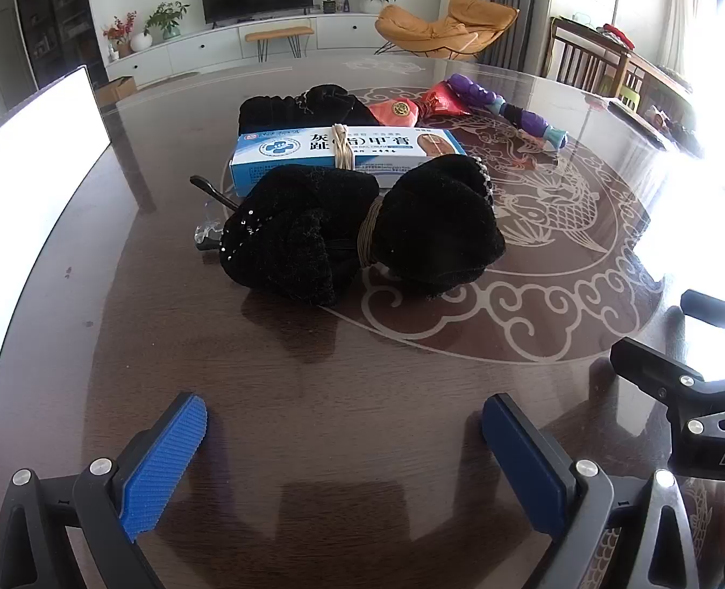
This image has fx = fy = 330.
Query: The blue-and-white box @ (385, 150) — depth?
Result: 18.8 cm.
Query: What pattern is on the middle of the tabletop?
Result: A fish and swirling scrolls
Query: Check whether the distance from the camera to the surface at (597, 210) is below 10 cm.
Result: Nope.
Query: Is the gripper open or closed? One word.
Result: Open
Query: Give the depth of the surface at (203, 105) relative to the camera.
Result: 30.9 cm.
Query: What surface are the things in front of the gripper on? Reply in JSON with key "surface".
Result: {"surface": "glossy dark brown table"}
